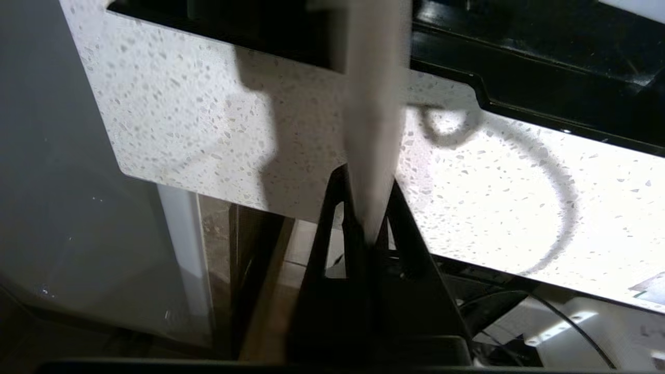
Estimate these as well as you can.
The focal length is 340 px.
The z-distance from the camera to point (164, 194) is 620 mm.
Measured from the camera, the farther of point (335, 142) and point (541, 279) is point (541, 279).
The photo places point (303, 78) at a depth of 175 mm.
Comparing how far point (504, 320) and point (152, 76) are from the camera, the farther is point (504, 320).
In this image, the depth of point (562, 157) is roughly 184 mm.
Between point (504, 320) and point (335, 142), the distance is 391 mm.
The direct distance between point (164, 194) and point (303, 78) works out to 538 mm.
